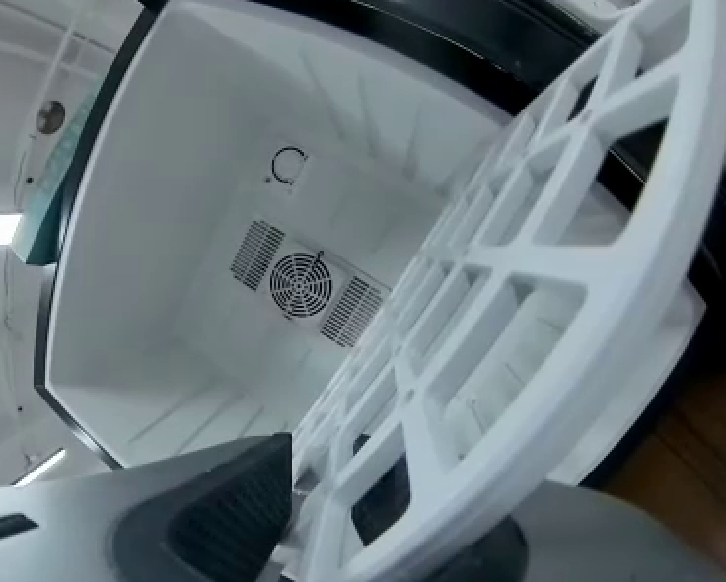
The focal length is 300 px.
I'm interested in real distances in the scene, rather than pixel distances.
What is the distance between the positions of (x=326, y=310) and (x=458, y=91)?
0.942 feet

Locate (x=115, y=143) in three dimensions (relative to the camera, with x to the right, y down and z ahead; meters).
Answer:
(-0.179, -0.110, 0.161)

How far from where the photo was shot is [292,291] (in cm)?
37.1

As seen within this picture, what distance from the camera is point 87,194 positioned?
0.528 ft

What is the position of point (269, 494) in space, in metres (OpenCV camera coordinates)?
(-0.030, 0.069, 0.086)

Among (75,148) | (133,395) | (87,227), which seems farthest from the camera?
(133,395)

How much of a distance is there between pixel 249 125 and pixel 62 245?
23.1cm

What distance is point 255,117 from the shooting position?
299 millimetres

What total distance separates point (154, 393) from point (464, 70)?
0.404m

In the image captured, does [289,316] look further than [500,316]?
Yes

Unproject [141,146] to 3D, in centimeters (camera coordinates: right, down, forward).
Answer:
(-17.5, -11.7, 18.6)

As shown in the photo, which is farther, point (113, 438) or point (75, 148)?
point (113, 438)

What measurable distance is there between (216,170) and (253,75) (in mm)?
121

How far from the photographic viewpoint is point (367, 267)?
360 millimetres

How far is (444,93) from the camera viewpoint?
0.438ft

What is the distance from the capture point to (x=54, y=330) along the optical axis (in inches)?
7.16

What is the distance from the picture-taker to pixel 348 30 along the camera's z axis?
0.129 metres

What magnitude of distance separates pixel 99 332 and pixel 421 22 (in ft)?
1.213

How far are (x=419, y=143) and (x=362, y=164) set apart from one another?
5.47 inches

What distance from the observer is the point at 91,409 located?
0.216 m

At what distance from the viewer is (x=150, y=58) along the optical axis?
0.474 ft

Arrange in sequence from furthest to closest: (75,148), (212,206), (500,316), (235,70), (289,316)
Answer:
(289,316), (212,206), (235,70), (75,148), (500,316)

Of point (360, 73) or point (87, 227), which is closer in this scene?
point (360, 73)
